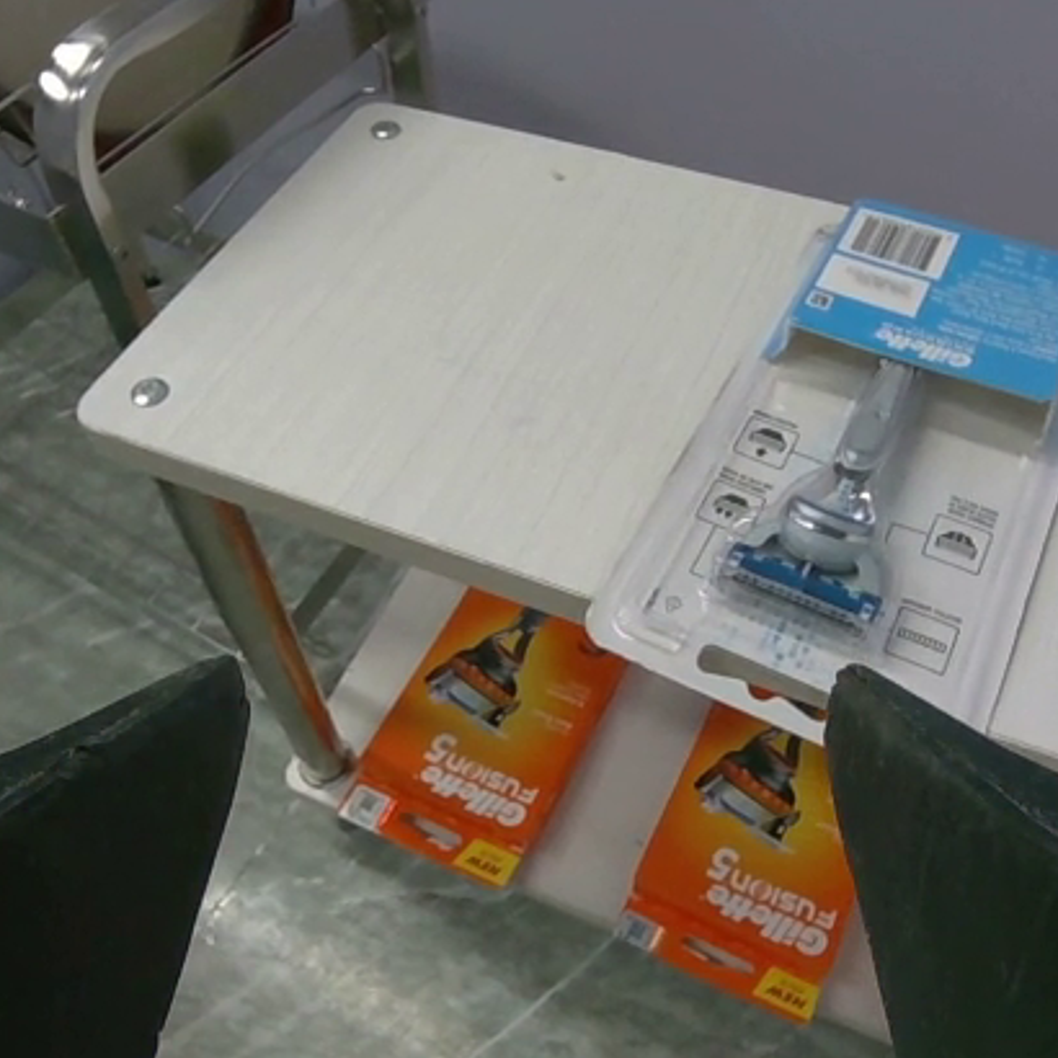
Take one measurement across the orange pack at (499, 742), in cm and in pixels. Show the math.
Actual size ≈ 10.1 cm
Edge pixels: (403, 692), (566, 777)
Size in pixels = √((566 − 403)² + (777 − 692)²) = 184 px
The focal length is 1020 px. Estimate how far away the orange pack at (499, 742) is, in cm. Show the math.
Depth = focal length × actual size ÷ size in pixels = 1020 × 10.1 ÷ 184 = 56.0 cm
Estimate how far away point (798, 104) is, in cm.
52.1
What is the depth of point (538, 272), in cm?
35.7
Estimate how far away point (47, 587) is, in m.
0.708
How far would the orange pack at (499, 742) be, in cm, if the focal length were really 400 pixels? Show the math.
Depth = focal length × actual size ÷ size in pixels = 400 × 10.1 ÷ 184 = 22.0 cm
